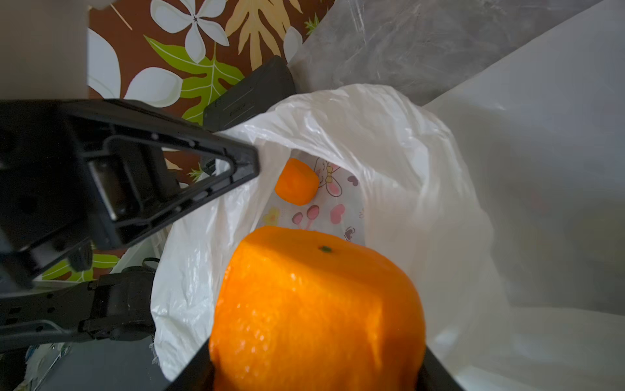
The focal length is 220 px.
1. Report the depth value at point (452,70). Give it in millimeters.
340 millimeters or so.
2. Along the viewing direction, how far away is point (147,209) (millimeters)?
The camera is 116 millimeters from point (147,209).
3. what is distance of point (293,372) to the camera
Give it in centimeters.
It's 5 centimeters away.
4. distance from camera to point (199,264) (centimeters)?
The depth is 15 centimeters.
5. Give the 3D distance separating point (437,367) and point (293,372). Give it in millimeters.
That's roughly 40 millimeters.
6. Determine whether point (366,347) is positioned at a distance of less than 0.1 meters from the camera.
Yes.
